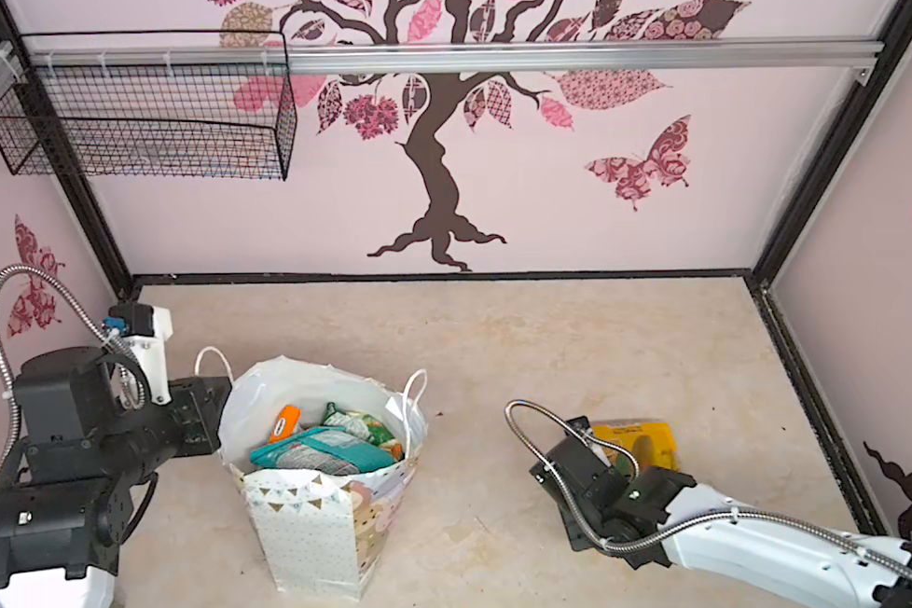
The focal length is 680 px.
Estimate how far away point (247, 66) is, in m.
0.927
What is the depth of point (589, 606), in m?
0.859
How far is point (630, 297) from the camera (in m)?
1.218
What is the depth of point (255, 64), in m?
0.924
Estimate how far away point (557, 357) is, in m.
1.118
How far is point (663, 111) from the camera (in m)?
1.048
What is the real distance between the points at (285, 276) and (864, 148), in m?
0.974
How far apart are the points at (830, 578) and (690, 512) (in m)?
0.120
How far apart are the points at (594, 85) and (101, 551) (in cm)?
90.3
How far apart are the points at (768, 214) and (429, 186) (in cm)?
61.5
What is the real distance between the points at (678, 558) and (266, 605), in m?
0.525
